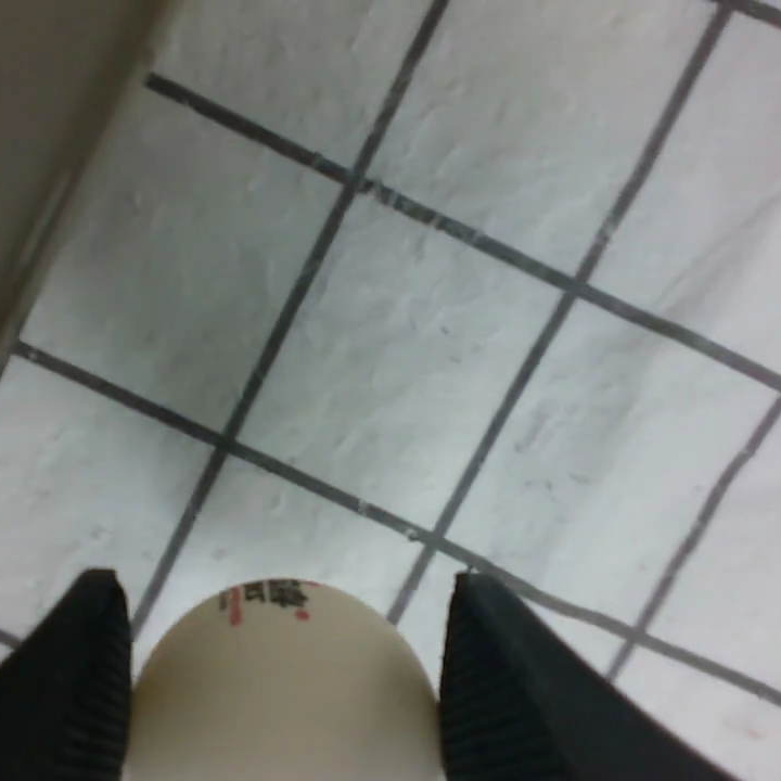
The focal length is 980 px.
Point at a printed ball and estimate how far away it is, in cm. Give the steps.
Pixel: (284, 692)
Edges: (139, 680), (427, 680)
Size in the image = 427 - 139 = 288 px
Physical size ≈ 3.1 cm
Depth = focal length · physical size / size in the image = 980 · 3.1 / 288 = 10.5 cm
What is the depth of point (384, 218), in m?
0.149
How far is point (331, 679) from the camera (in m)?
0.099
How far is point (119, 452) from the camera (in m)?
0.158
